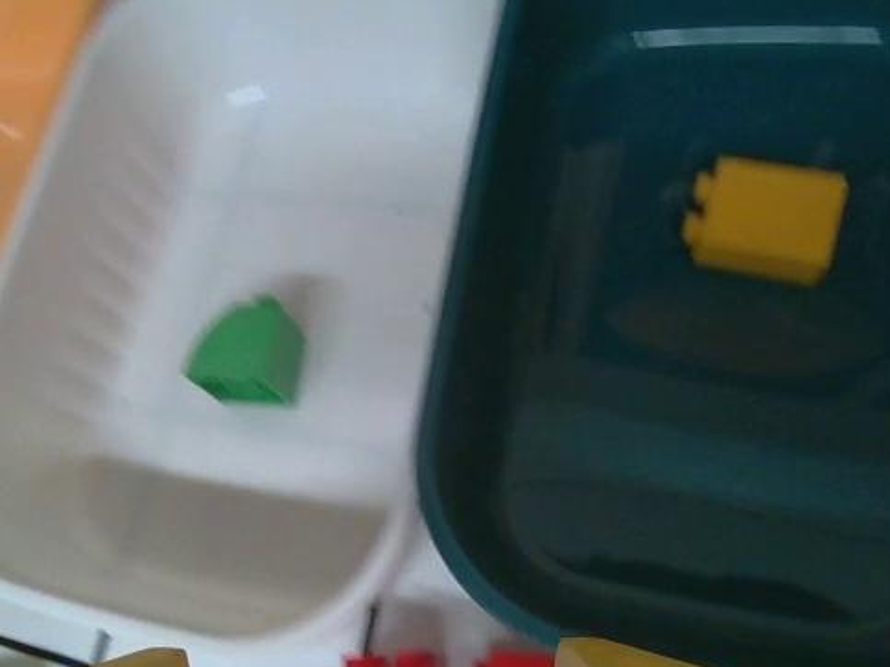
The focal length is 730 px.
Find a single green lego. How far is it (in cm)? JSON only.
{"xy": [247, 351], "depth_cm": 25.3}
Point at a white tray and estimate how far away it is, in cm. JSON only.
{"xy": [115, 498], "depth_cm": 28.5}
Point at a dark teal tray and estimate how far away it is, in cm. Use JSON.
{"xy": [502, 520], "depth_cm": 23.6}
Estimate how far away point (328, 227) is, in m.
0.298
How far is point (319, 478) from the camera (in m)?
0.265
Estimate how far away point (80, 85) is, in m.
0.272
